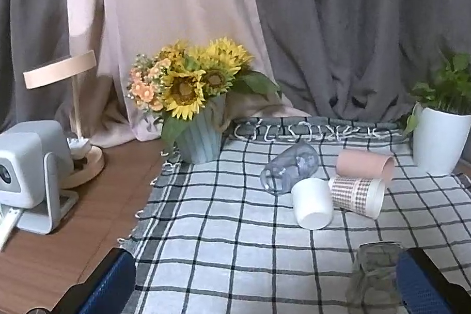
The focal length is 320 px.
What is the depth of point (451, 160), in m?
0.623
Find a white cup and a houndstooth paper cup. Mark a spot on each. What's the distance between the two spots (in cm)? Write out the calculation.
White cup: at (312, 203), depth: about 48.6 cm
Houndstooth paper cup: at (358, 197), depth: about 51.0 cm
Difference across the image: about 8.1 cm
Depth difference = 51.0 - 48.6 = 2.4 cm
Distance = sqrt(difference across the image^2 + depth difference^2) = sqrt(8.1^2 + 2.4^2) = 8.4 cm
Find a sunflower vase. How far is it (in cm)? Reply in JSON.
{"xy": [198, 132], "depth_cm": 67.0}
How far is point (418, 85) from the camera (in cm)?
59.2
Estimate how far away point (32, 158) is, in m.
0.437
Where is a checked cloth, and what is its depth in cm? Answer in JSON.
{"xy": [249, 264], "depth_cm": 44.6}
